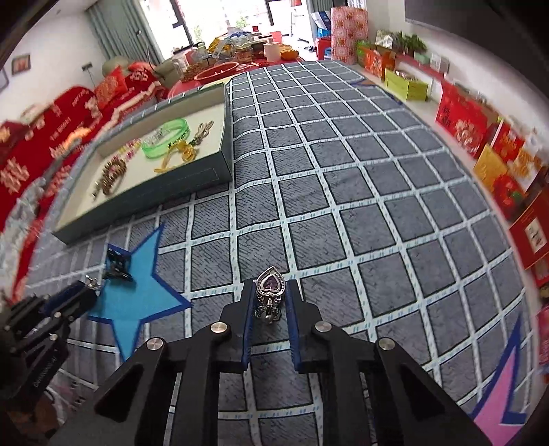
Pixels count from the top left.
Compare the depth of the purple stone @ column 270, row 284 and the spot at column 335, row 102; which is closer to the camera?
purple stone @ column 270, row 284
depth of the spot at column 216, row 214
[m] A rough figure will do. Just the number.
0.17
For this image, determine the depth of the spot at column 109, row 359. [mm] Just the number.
120
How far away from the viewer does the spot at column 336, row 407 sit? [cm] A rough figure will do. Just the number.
4
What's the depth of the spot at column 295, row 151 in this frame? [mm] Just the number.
194
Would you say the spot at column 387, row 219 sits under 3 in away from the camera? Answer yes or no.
No.
